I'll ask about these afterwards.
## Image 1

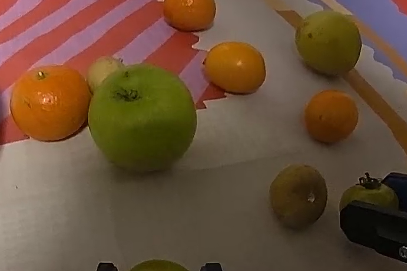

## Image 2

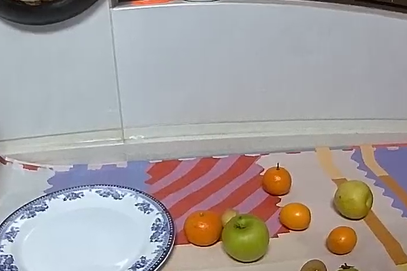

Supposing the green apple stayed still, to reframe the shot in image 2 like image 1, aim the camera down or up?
down

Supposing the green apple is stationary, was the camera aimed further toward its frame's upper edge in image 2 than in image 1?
yes

